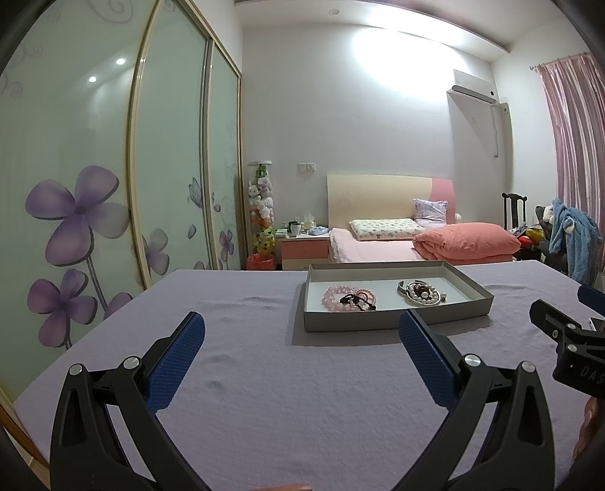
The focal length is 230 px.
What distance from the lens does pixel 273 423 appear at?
0.552ft

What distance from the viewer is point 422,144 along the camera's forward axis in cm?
214.4

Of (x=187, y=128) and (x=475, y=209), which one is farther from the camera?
(x=475, y=209)

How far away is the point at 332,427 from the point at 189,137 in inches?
61.38

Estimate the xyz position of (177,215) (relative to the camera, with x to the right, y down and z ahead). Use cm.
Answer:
(-70.1, -16.8, 117.9)

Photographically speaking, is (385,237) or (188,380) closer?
(188,380)

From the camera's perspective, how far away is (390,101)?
6.723ft

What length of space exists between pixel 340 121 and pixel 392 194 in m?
0.925

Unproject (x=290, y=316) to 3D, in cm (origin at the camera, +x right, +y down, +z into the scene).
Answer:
(-1.7, 11.4, 36.1)

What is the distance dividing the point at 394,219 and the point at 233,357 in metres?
2.227

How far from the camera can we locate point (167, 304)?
38.8 cm

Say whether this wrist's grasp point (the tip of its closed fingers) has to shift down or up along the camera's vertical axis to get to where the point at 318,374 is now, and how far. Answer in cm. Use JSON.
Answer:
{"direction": "down", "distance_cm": 11.1}

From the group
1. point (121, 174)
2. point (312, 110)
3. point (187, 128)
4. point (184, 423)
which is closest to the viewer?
point (184, 423)

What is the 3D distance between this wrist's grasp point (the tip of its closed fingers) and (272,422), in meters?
0.137

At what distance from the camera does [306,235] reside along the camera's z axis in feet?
7.050

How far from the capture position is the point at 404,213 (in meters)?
2.254

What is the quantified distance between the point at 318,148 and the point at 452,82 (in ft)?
6.331

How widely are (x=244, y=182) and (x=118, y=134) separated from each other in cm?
169.4

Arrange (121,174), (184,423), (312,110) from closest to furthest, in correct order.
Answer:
1. (184,423)
2. (121,174)
3. (312,110)

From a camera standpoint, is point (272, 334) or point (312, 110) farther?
point (312, 110)

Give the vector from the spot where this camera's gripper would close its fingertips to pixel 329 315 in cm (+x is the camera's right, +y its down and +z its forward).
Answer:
(3.8, 6.1, 17.7)

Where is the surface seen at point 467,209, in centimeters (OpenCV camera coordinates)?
(200.4, -44.0, 226.9)

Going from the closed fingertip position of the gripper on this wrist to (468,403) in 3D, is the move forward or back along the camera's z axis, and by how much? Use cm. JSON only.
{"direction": "back", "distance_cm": 9.0}

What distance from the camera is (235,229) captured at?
6.999 ft

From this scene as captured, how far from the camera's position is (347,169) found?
2264 mm

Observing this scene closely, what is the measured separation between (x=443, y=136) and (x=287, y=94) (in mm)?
1810

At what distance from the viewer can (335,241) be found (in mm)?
1982
